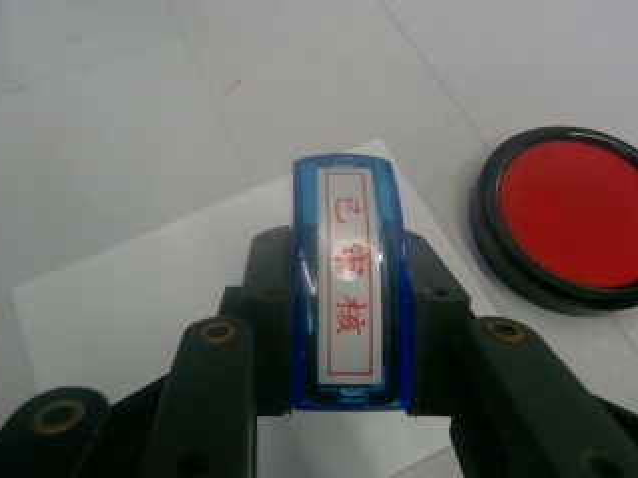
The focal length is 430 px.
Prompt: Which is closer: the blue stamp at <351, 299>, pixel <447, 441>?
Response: blue stamp at <351, 299>

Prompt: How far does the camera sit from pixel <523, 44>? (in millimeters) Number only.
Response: 197

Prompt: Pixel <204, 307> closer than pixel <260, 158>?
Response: Yes

